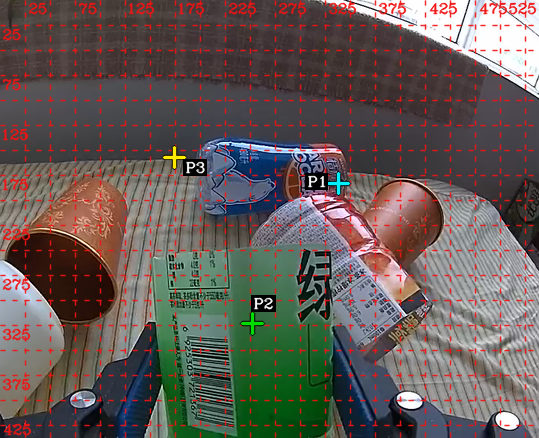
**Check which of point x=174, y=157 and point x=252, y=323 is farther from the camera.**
That would be point x=174, y=157.

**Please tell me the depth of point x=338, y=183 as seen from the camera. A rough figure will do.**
It's about 305 mm away.

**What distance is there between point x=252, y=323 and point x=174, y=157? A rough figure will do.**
Just about 410 mm.

